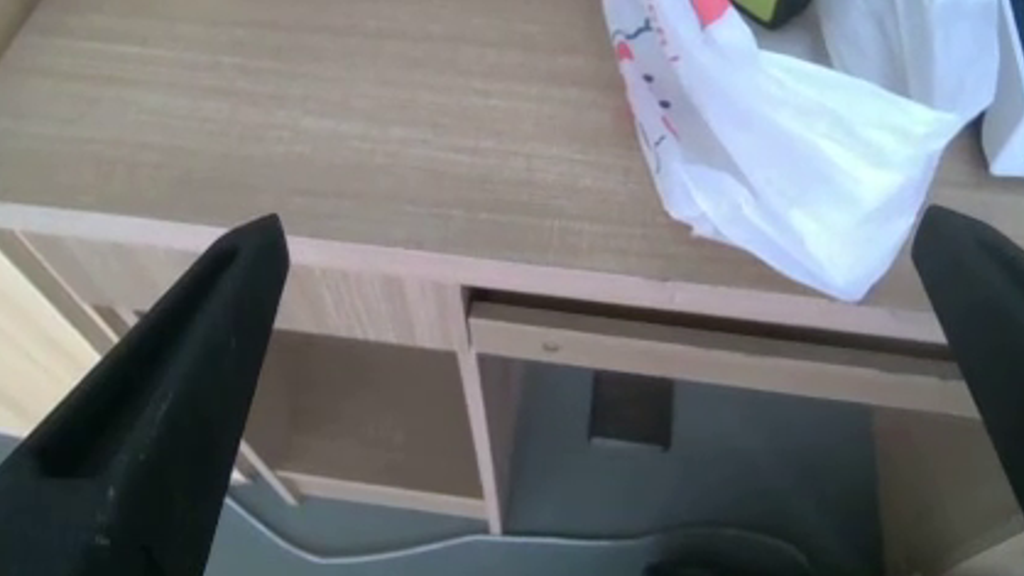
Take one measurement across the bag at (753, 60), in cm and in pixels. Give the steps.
Physical size ~ 19.7 cm
Opposite edges: (618, 60), (998, 60)
Size in the image = 998 - 618 = 380 px
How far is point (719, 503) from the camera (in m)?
1.078
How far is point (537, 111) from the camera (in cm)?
49.2
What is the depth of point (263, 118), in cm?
48.6
